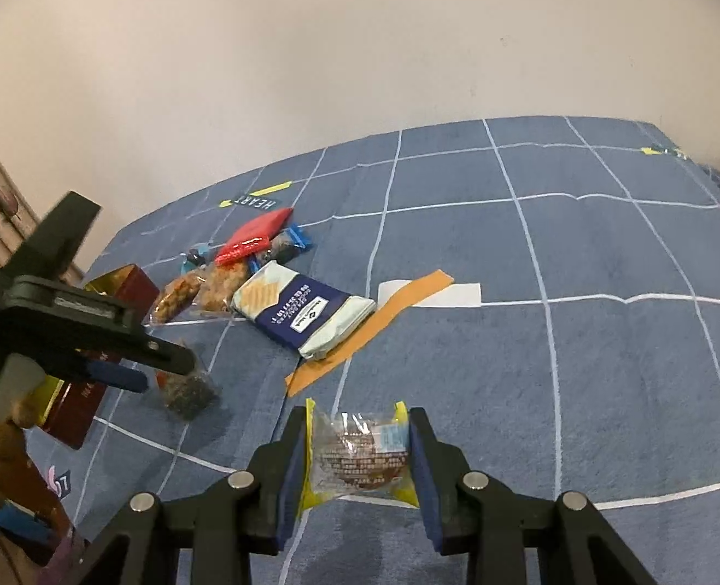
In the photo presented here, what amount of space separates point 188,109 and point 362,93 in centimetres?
32.4

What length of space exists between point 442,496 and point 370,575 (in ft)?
0.325

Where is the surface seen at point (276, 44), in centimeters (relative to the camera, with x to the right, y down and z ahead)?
(-12.3, -38.4, 40.0)

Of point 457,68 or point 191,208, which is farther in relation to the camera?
point 191,208

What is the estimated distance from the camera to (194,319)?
0.307 metres

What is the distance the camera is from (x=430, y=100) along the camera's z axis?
0.434 m

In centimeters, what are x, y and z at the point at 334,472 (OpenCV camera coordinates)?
(-0.9, 6.3, 10.6)

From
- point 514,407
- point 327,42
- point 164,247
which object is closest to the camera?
point 514,407

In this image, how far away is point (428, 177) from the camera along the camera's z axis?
0.351 m

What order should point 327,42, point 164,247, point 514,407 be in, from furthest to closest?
point 164,247 > point 327,42 > point 514,407

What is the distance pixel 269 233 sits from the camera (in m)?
0.320

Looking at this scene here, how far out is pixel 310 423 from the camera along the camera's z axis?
0.365 feet

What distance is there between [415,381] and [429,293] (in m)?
0.069

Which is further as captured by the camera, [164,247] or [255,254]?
[164,247]

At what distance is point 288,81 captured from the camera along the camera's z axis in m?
0.449

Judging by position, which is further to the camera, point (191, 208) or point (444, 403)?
point (191, 208)

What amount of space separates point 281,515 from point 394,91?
51.6 cm

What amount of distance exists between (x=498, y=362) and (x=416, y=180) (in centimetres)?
23.9

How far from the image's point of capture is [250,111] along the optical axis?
49.5 centimetres

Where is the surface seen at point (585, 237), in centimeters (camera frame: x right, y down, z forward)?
(17.7, -4.8, 22.0)

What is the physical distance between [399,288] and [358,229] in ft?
0.320

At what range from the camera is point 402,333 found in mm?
215

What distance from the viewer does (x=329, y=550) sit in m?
0.130
